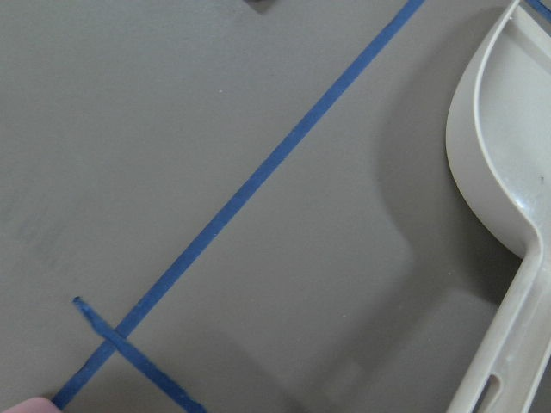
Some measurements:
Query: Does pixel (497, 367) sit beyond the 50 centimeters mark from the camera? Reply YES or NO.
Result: NO
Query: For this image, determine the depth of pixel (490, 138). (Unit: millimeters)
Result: 299
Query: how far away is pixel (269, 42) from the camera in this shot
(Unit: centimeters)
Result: 29.5
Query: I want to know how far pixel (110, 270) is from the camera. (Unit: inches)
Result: 10.5
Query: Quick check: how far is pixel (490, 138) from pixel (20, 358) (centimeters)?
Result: 36.0
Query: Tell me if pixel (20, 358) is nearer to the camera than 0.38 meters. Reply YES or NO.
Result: YES
